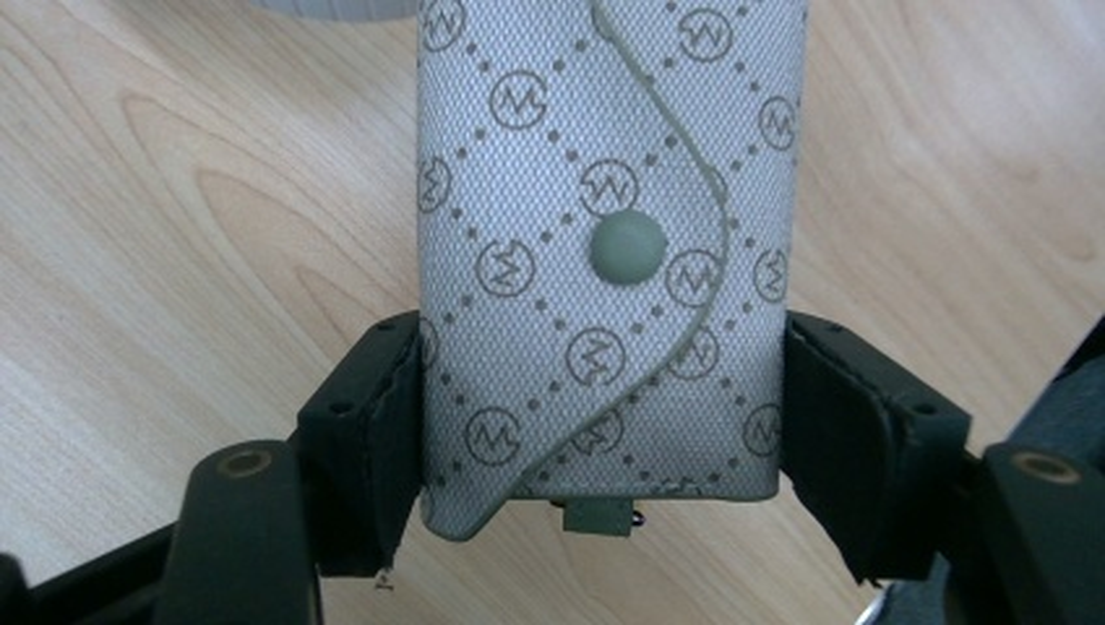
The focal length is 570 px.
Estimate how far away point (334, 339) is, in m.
0.172
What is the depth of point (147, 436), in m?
0.162
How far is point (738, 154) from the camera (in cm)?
7.8
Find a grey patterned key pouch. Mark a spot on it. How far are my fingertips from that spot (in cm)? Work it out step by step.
Where the fingertips would meet: pixel (596, 345), depth ≈ 11.2 cm
Grey patterned key pouch: pixel (608, 108), depth ≈ 7.6 cm
Forward = object depth - fingertip depth = 7.6 - 11.2 = -3.6 cm
Right of the fingertips ≈ -0.1 cm
Down from the fingertips ≈ -3.4 cm
Distance = sqrt(forward^2 + right^2 + down^2) = sqrt((-3.6)^2 + (-0.1)^2 + (-3.4)^2) = 5.0 cm
